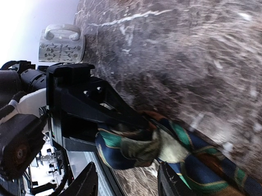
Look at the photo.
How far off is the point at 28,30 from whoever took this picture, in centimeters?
46.4 centimeters.
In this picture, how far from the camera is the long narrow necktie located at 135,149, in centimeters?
10.5 centimeters.
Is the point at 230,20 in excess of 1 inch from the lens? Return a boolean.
True
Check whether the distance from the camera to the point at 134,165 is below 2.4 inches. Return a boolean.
False
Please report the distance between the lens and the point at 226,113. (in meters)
0.077 meters.
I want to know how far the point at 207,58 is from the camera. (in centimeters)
8.8 centimeters.
